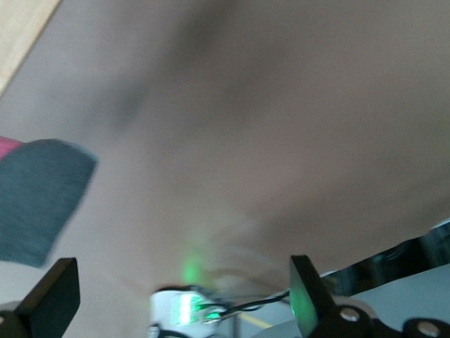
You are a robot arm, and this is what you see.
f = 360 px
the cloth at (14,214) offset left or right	7.5 inches left
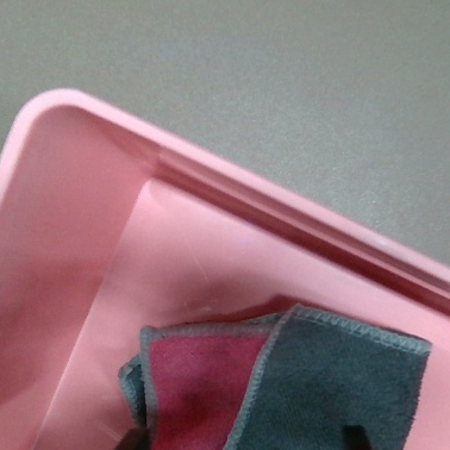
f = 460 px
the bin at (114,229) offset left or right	2.4 inches left
